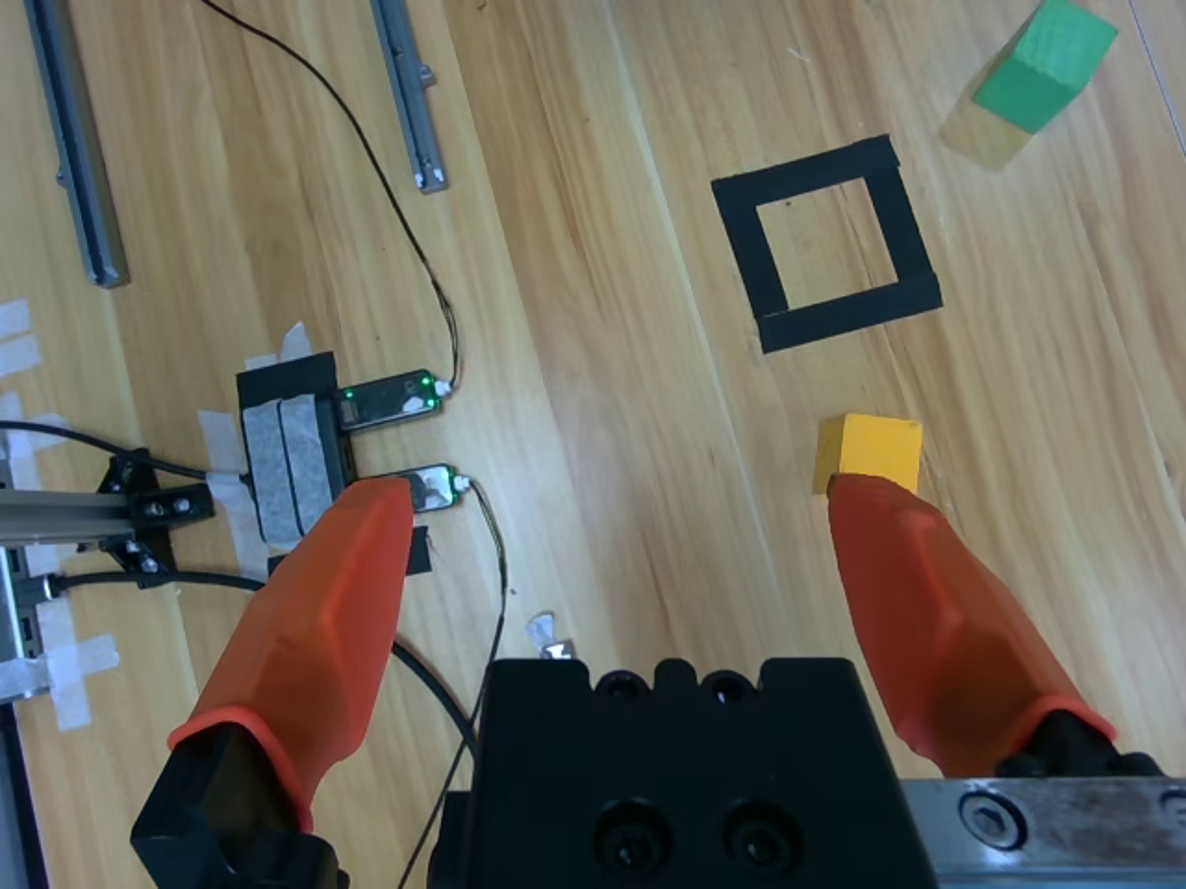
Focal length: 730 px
If something struck the square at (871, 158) on its right as seen in the photo, would the square move toward the edge or the middle of the frame?

The middle.

If the image is read out row by row starting from the top, is the square reached after the yellow cube at (866, 445)?

No.

Of the yellow cube at (866, 445) and the green cube at (1047, 65), how many sit further right in the photo than the green cube at (1047, 65): none or one?

None.

Were this image turned on its side counterclockwise, would the green cube at (1047, 65) be shown above or below the yellow cube at (866, 445)?

Above.

Dragging the square to the left in the image: away from the centre or toward the centre?

Toward the centre.

